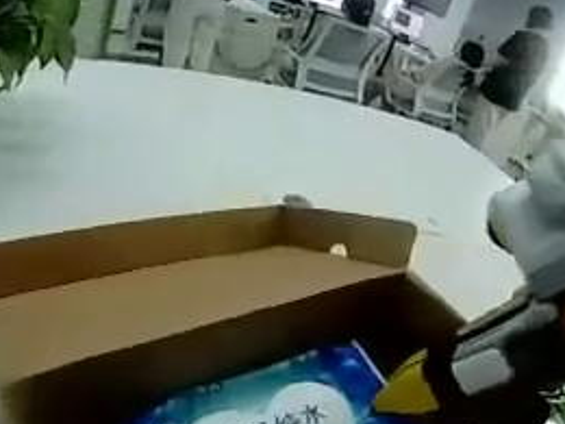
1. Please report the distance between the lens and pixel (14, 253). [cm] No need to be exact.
About 29 centimeters
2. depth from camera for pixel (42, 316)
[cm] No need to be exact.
About 25 centimeters
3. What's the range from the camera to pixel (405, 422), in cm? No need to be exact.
About 26 centimeters
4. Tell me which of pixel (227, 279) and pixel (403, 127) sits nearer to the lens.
Pixel (227, 279)
